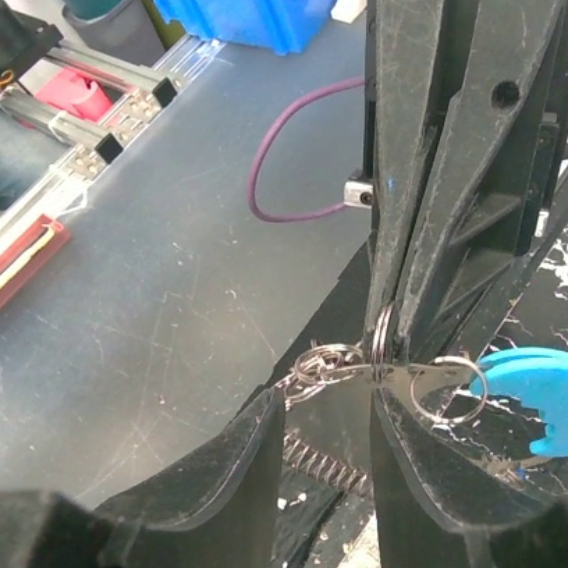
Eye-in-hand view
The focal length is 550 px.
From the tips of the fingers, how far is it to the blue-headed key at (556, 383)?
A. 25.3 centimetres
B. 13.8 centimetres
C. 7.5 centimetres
C
